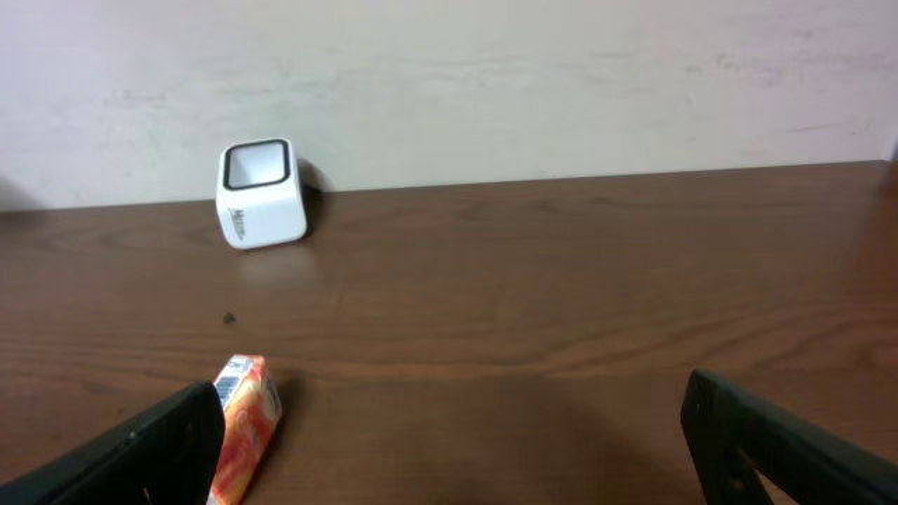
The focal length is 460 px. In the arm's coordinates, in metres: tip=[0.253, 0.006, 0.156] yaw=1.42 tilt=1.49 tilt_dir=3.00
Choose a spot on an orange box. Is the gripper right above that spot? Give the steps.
Orange box: at (244, 383)
Going straight down, the gripper lands: below the picture
Error right in the picture ~ -0.123 m
Error up in the picture ~ 0.120 m
Picture right, in the arm's axes = (cos(yaw), sin(yaw)) = (cos(1.42), sin(1.42)) = (0.150, 0.989)
Picture up, in the arm's axes = (-sin(yaw), cos(yaw)) = (-0.989, 0.150)
Move = error right * picture right + error up * picture up = -0.123 * (0.150, 0.989) + 0.120 * (-0.989, 0.150) = (-0.137, -0.104) m
Target = tip + move = (0.253, 0.006) + (-0.137, -0.104) = (0.116, -0.098) m
Length of the move = sqrt((-0.137)**2 + (-0.104)**2) = 0.172 m
Lined up (within 0.02 m)? 0.172 >= 0.02, so no
